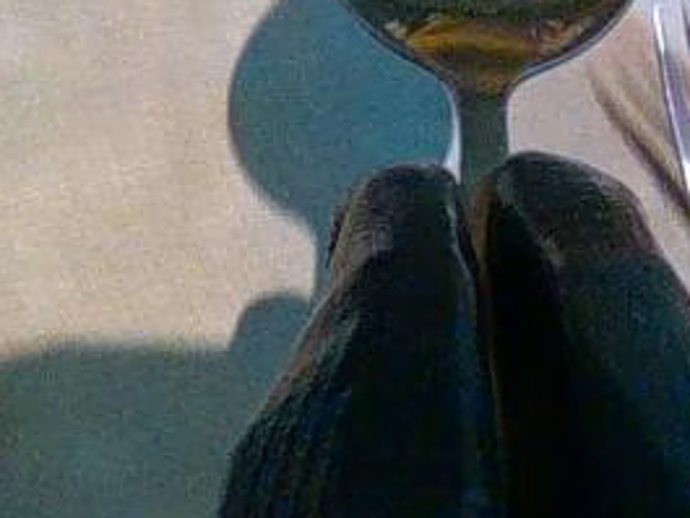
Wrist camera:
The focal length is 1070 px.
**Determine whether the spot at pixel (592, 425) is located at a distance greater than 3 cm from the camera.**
yes

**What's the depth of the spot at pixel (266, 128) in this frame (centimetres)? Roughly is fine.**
20 cm

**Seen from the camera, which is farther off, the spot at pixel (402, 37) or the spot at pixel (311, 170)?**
the spot at pixel (311, 170)

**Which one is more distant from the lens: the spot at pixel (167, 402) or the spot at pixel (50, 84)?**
the spot at pixel (50, 84)

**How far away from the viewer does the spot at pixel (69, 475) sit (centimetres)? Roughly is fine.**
16 cm

